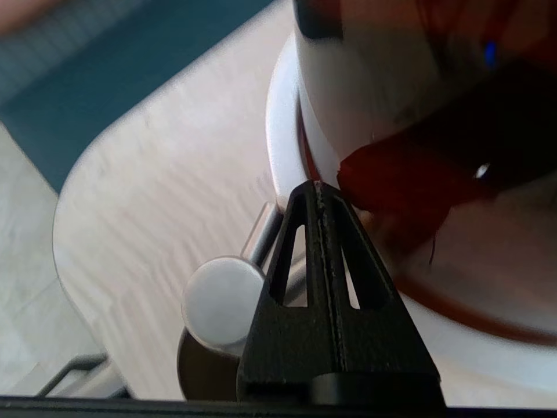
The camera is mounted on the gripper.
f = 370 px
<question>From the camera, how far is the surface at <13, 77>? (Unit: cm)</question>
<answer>92.8 cm</answer>
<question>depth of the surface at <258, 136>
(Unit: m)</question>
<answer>0.433 m</answer>
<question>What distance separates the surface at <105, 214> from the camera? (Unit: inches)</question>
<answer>16.6 in</answer>
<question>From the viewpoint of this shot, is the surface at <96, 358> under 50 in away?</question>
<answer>Yes</answer>
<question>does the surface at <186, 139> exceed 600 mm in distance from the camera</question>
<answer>No</answer>
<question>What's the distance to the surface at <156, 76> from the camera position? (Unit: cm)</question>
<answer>90.8 cm</answer>
